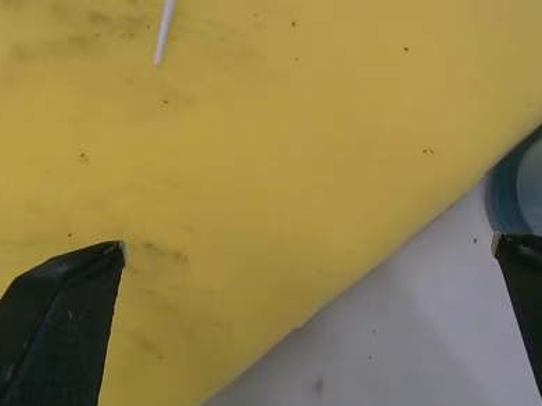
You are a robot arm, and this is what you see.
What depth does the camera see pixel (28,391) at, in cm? About 6.4 cm from the camera.
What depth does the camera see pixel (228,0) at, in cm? About 18.4 cm from the camera.
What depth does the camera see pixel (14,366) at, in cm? About 6.2 cm from the camera.
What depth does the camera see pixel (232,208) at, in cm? About 17.1 cm from the camera.
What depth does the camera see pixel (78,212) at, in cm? About 16.0 cm from the camera.
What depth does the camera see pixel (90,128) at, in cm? About 16.6 cm from the camera.
